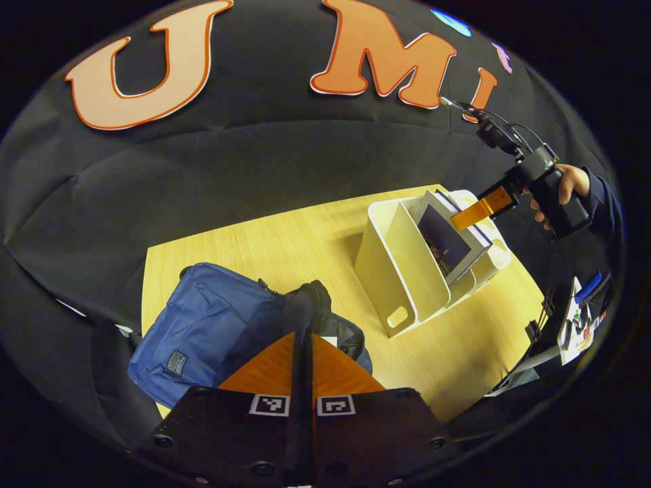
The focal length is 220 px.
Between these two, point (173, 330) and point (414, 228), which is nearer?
point (173, 330)

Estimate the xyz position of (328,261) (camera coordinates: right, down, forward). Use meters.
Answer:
(0.008, 0.049, 0.541)

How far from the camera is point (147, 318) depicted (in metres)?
0.348

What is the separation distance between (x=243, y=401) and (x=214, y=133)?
17.06 inches

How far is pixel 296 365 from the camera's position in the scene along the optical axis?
0.097 metres

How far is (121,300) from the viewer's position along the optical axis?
1.486ft

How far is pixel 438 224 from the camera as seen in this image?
377 millimetres

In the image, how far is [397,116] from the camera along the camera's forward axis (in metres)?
0.428

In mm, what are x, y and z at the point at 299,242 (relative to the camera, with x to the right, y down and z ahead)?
(-69, -5, 571)

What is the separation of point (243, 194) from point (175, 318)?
13.96 inches

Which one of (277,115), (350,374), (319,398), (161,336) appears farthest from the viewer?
(277,115)

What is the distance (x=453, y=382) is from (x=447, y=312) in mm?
206

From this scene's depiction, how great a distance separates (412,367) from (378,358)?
0.273ft

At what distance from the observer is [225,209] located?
502 mm

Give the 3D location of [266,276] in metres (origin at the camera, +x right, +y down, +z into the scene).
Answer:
(-0.136, 0.088, 0.489)

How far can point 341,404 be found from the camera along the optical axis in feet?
0.200

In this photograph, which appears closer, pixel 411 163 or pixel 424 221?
pixel 424 221

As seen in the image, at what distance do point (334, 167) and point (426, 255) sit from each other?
330 millimetres

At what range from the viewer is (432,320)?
444 mm

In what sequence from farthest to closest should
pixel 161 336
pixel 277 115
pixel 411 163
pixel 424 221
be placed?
pixel 411 163, pixel 424 221, pixel 277 115, pixel 161 336

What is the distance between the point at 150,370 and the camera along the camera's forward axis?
20.4 centimetres

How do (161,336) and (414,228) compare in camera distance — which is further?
(414,228)

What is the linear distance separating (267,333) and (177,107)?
47.1cm
